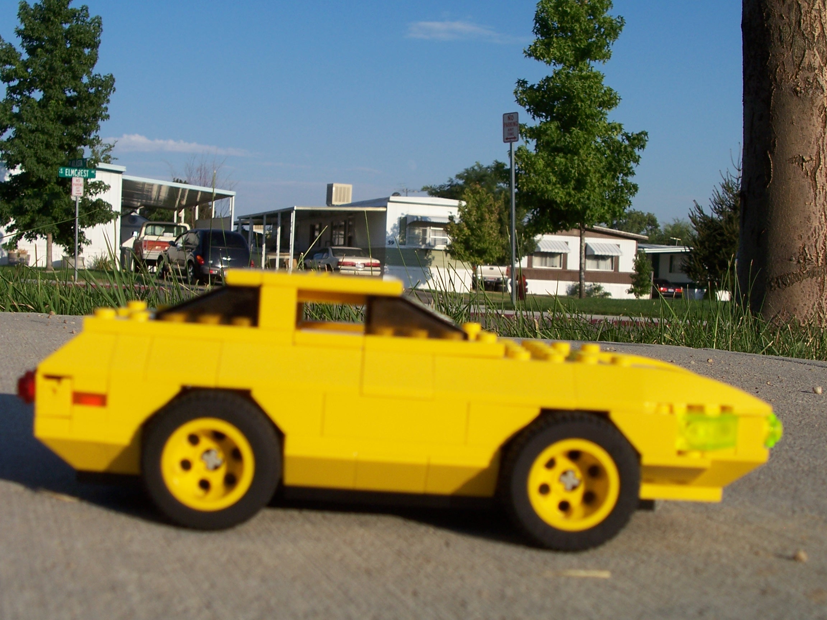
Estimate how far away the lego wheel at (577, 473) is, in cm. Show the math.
Edge pixels: (498, 480), (639, 480)
Real span ≈ 4.8 cm
Span in pixels = 639 - 498 = 141 px
Focal length ≈ 1190 px
Depth = focal length × real span / span in pixels = 1190 × 4.8 / 141 = 40.5 cm
